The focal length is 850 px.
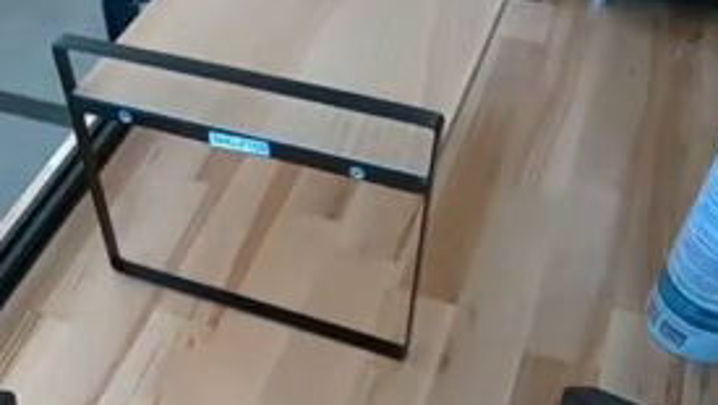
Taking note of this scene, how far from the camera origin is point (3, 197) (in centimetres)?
179.5

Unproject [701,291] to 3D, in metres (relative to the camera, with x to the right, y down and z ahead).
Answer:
(0.174, 0.048, 0.468)

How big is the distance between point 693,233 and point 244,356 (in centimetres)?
25.2

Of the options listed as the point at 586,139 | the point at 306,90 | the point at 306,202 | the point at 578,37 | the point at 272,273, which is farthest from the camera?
the point at 578,37

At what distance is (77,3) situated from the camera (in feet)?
7.730

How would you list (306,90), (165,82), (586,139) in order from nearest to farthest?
(306,90) → (165,82) → (586,139)

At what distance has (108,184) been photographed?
23.77 inches

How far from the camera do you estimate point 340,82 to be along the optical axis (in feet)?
1.495

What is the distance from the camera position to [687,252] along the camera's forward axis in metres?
0.469

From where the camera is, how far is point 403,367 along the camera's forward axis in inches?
19.86

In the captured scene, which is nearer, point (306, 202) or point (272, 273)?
point (272, 273)

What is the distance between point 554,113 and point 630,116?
2.10 inches

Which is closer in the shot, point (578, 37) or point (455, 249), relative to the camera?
point (455, 249)

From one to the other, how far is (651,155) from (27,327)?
44.7 cm

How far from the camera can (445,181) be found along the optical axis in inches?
24.31

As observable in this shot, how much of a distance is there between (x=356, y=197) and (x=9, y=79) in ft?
5.833

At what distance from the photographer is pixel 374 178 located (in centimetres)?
41.5

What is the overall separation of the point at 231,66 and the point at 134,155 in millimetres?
226

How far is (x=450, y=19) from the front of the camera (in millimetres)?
495

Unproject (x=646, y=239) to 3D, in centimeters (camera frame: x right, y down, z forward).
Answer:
(18.2, 2.6, 58.4)

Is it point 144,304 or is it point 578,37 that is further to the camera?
point 578,37

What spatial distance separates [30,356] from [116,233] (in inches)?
4.37

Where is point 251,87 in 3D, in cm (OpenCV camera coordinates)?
(-5.4, -5.6, 41.8)
